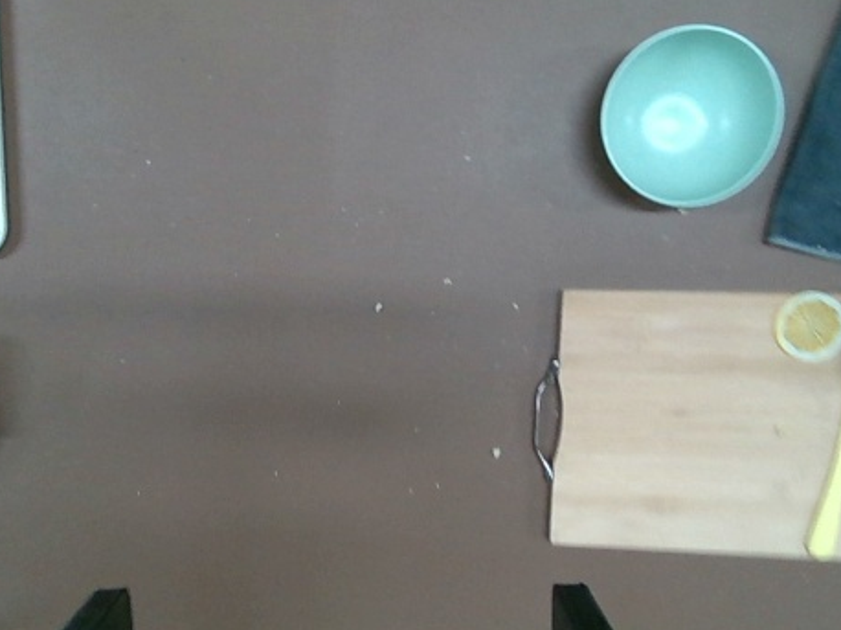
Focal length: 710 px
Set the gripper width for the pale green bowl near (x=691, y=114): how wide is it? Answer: about 13.5cm
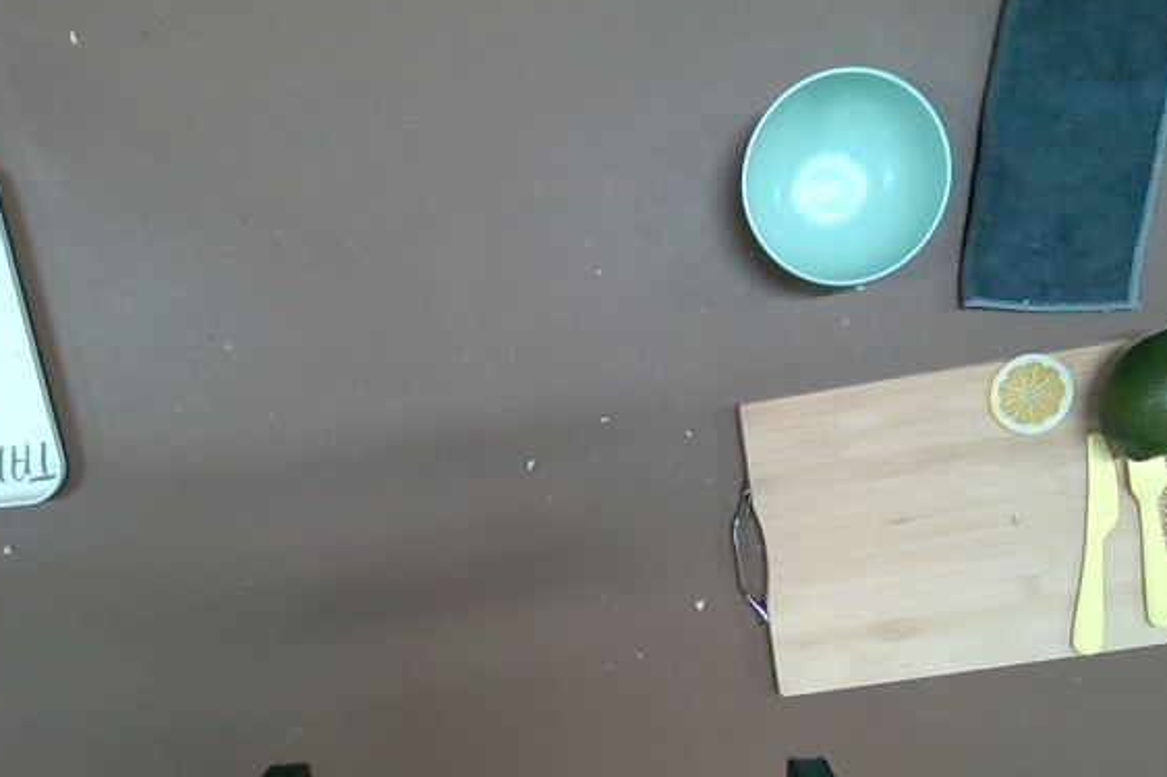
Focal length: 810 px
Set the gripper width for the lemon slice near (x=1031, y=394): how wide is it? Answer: about 5.8cm
